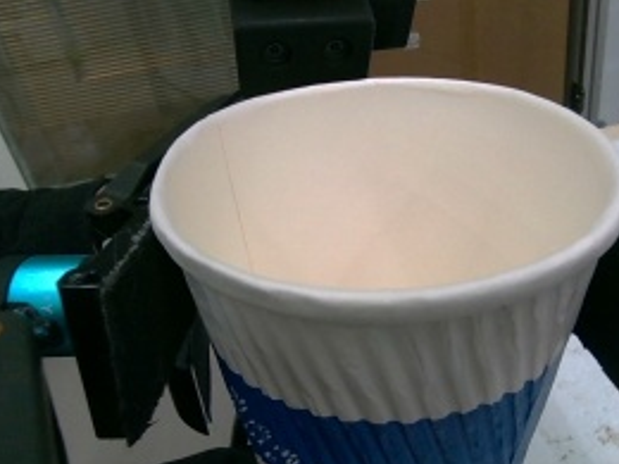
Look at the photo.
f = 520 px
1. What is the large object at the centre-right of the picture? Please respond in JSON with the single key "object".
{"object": "paper cup"}
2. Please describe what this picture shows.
The picture shows a close view of an empty white and blue paper cup beside black mechanical gripper parts, with a brown surface in the background.
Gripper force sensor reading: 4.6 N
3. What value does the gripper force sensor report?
The gripper force sensor reports 4.6 N.
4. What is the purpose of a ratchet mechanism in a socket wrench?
It allows the wrench to turn a fastener in one direction while swinging back freely in the other, so that the tool need not be repositioned after each stroke.
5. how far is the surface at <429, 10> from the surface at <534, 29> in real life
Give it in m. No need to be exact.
0.4 m
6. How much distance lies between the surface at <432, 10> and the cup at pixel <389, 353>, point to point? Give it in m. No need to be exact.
2.0 m
